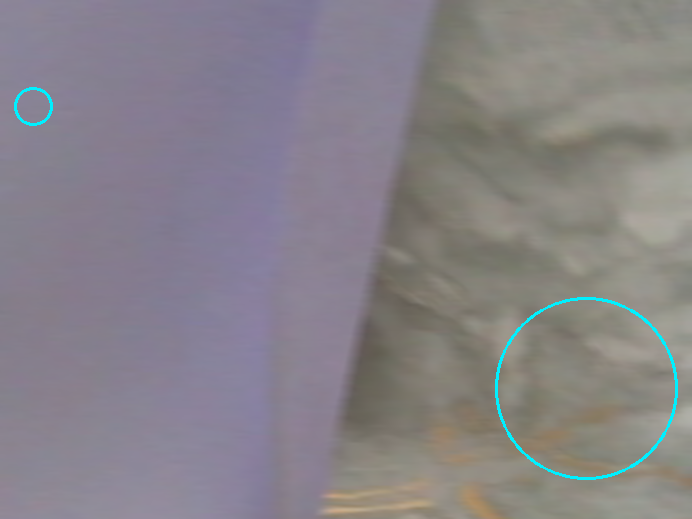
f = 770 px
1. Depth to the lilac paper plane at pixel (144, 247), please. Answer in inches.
Approx. 4.7 inches
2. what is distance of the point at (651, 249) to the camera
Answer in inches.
Approx. 5.2 inches
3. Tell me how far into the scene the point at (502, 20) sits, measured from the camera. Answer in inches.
Approx. 4.9 inches
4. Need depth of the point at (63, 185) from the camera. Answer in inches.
Approx. 4.6 inches
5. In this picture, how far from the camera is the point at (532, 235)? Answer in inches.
Approx. 5.0 inches
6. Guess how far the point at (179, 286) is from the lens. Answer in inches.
Approx. 4.8 inches
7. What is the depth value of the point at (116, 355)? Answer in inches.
Approx. 4.8 inches
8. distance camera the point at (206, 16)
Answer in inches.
Approx. 4.6 inches
